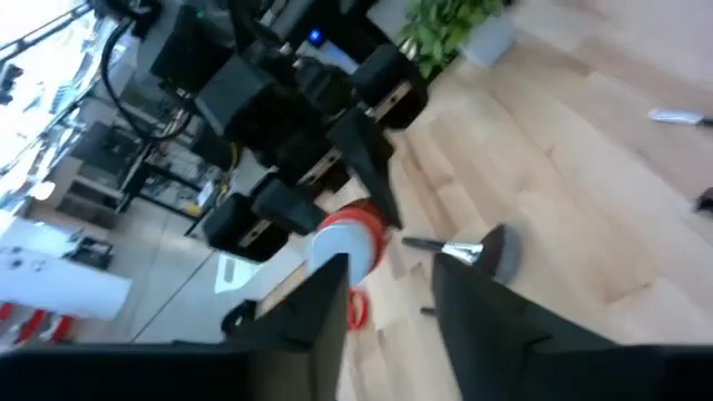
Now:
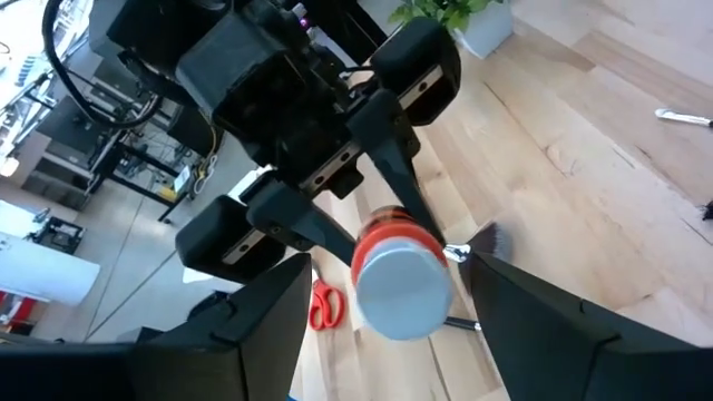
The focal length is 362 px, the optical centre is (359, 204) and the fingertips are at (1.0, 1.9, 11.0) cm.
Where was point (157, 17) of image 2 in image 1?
[186, 55]
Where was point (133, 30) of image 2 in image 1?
[168, 65]
